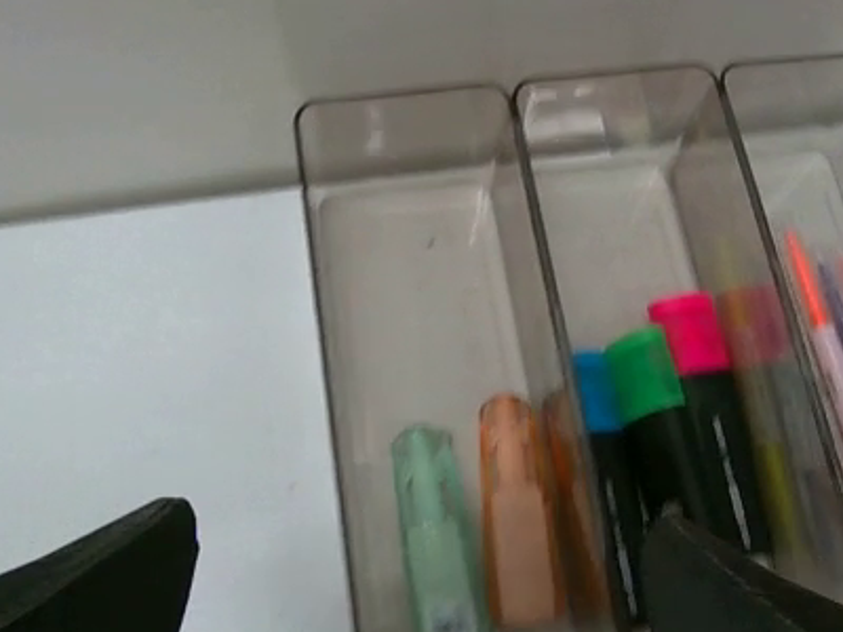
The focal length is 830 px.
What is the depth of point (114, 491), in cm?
30.9
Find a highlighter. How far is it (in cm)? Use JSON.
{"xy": [439, 553], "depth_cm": 30.2}
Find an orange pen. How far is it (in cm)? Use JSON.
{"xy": [829, 350], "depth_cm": 33.2}
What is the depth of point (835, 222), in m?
0.353
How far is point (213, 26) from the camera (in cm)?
26.3
